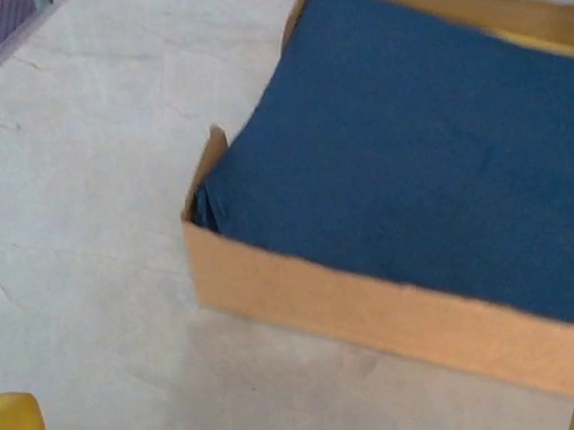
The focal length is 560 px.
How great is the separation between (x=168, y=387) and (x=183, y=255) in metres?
0.064

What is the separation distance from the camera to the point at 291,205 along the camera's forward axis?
0.747ft

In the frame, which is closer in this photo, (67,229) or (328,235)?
(328,235)

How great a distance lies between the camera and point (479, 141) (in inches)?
10.21

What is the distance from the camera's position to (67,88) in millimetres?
342

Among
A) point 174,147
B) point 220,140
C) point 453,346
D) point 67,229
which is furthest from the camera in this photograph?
point 174,147

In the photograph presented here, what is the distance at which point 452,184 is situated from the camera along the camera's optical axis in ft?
0.784

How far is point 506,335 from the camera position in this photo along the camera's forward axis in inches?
7.50

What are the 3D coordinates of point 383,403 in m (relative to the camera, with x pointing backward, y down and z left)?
(-0.217, 0.073, -0.038)

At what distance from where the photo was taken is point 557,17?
0.311m

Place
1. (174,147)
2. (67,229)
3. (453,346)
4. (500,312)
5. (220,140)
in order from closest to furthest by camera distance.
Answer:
(500,312), (453,346), (220,140), (67,229), (174,147)

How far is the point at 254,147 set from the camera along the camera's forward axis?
25.4 cm

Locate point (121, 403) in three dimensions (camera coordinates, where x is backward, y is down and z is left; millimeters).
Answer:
(-216, 73, 63)

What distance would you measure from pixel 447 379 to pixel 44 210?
0.671 ft

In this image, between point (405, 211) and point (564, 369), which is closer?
point (564, 369)

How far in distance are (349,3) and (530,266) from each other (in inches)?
7.38

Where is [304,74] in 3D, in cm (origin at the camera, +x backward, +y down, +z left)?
(-28.8, -7.2, -0.9)

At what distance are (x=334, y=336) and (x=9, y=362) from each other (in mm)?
131

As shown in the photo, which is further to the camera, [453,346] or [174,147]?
[174,147]

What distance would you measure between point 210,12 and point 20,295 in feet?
0.803

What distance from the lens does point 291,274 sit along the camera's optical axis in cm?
19.9

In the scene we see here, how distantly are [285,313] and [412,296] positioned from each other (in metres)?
0.058

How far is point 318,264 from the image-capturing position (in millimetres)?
204
